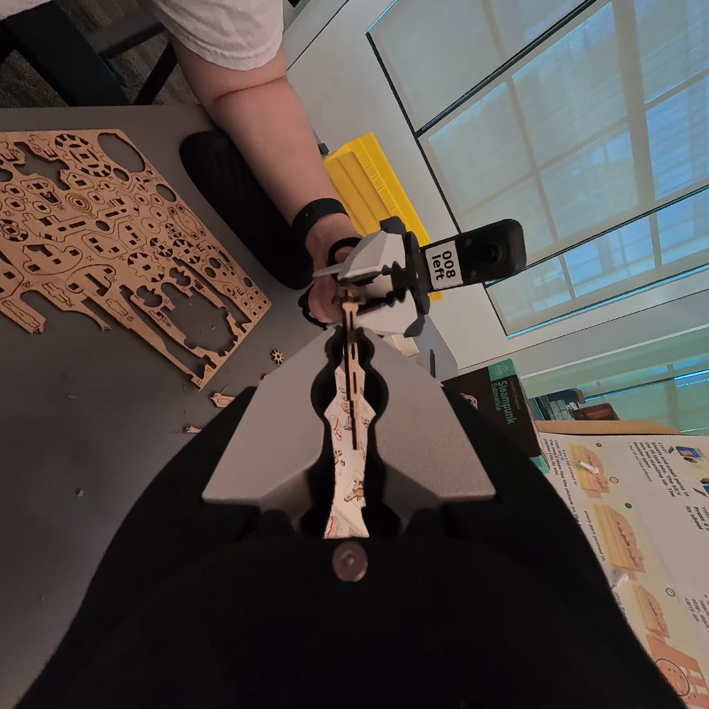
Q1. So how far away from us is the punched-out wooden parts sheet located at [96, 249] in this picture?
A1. 7.6 in.

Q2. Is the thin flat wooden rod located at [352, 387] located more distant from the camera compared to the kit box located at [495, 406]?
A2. No.

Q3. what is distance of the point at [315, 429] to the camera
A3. 3.1 in.

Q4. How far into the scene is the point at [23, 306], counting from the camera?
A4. 6.1 in.

